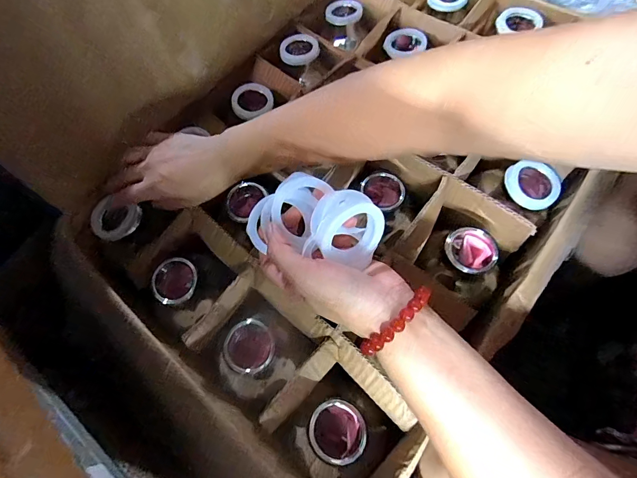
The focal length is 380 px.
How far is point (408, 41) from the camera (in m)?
0.555
